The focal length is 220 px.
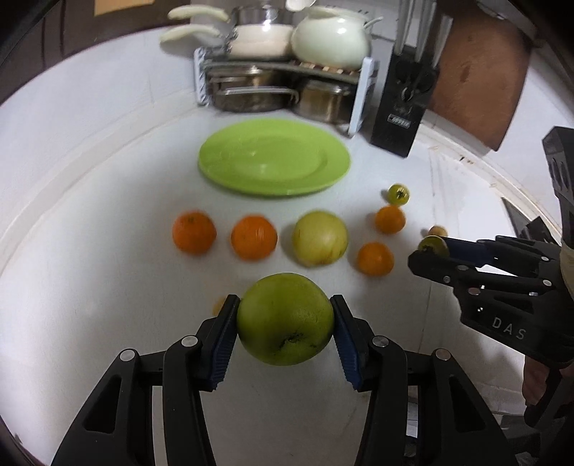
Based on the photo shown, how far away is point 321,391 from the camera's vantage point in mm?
136

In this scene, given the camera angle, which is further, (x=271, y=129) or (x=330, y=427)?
(x=271, y=129)

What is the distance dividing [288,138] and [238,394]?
1.192ft

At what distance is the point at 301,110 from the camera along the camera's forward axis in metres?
0.42

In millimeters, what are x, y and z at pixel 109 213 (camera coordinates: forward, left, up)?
(228, 238, 41)

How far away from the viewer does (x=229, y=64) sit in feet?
1.13

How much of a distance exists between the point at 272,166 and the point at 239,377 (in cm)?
25.5

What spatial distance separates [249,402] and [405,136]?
1.490 feet

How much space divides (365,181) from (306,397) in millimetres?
280

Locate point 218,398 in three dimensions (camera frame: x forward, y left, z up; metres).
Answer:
(0.127, 0.048, -0.114)

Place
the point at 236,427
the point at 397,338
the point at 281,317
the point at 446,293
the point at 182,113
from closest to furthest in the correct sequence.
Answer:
the point at 281,317 < the point at 236,427 < the point at 397,338 < the point at 446,293 < the point at 182,113

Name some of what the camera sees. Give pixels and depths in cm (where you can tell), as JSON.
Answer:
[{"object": "black knife block", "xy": [404, 108], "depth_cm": 30.3}, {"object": "small brown fruit", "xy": [219, 307]}, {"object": "yellow-green fruit", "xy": [319, 238], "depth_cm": 17.3}, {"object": "green plate", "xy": [274, 158], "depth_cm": 30.7}, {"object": "pot rack", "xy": [357, 98], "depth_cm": 30.7}, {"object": "large green apple", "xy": [285, 319], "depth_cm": 9.4}]

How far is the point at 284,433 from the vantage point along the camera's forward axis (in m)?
0.12

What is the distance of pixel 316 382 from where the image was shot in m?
0.14

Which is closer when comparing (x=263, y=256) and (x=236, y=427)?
(x=236, y=427)

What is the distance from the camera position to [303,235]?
0.581 feet

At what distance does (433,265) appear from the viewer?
0.12 m

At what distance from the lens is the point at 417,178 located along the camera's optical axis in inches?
12.86
